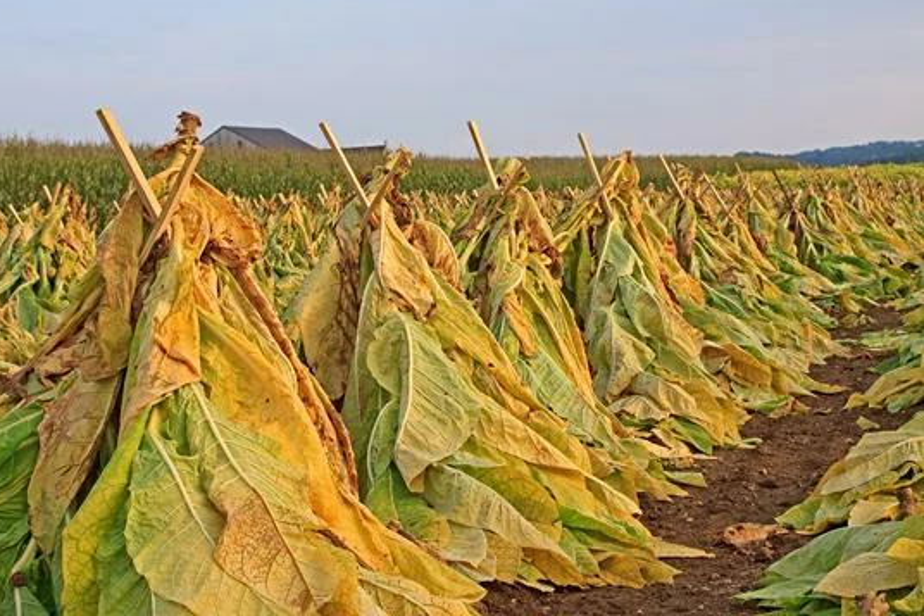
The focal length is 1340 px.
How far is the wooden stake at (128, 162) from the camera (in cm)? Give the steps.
Opposite edges: (99, 107), (158, 217)
Real size ≈ 34.9 cm
Size in pixels = √((158 − 99)² + (217 − 107)²) = 125 px
Distance from the camera = focal length × real size ÷ size in pixels = 1340 × 34.9 ÷ 125 = 374.1 cm
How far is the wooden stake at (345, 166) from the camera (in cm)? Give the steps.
Opposite edges: (320, 120), (369, 207)
Real size ≈ 42.7 cm
Size in pixels = √((369 − 320)² + (207 − 120)²) = 100 px
Distance from the camera = focal length × real size ÷ size in pixels = 1340 × 42.7 ÷ 100 = 572.2 cm
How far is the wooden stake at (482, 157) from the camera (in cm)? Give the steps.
Opposite edges: (469, 119), (496, 189)
Real size ≈ 41.3 cm
Size in pixels = √((496 − 469)² + (189 − 119)²) = 75 px
Distance from the camera = focal length × real size ÷ size in pixels = 1340 × 41.3 ÷ 75 = 737.9 cm
